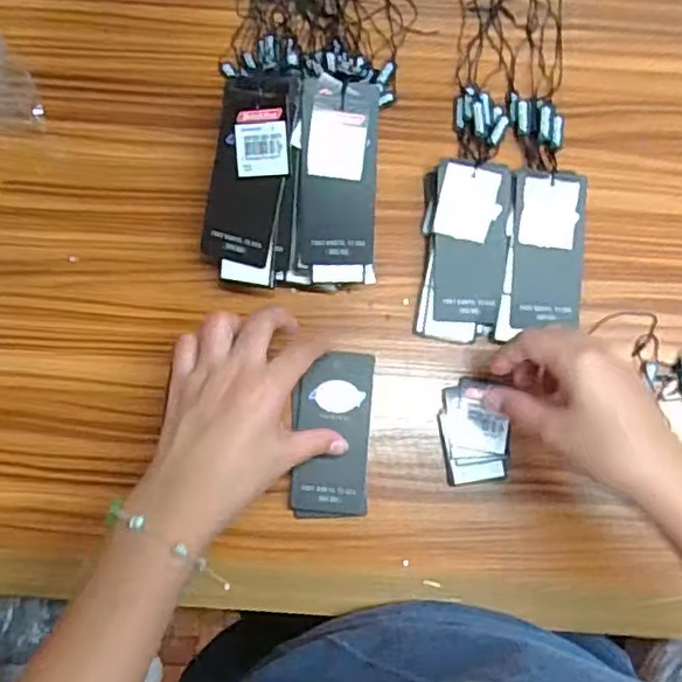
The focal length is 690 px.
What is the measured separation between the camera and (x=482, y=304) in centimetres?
48.4

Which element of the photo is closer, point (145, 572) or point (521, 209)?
point (145, 572)

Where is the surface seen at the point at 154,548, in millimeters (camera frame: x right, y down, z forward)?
(-93, 103, 344)

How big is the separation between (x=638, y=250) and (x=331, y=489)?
0.931 ft

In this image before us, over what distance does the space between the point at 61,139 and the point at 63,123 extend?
0.039 ft

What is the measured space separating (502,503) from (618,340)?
14.2 cm

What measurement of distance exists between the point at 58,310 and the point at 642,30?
19.32 inches

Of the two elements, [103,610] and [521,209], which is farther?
[521,209]

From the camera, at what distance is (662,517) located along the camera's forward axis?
351 millimetres

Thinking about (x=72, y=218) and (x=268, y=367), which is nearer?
(x=268, y=367)

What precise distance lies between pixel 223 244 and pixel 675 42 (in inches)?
15.15

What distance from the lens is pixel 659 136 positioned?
0.53 metres

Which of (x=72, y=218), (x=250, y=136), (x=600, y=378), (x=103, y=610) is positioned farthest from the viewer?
(x=72, y=218)

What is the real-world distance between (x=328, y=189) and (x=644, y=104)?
0.861 feet

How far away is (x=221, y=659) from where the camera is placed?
0.59 meters

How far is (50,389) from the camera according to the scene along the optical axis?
49.5cm

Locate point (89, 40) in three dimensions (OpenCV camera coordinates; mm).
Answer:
(-203, -242, 555)

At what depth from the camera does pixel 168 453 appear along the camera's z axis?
0.37 m

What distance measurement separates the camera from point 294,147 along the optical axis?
0.45 meters

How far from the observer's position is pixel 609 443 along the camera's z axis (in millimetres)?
370

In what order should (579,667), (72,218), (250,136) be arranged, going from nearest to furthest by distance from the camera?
1. (579,667)
2. (250,136)
3. (72,218)

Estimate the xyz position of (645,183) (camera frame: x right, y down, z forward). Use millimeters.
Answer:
(228, -118, 518)

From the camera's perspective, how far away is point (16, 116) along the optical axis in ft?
1.60
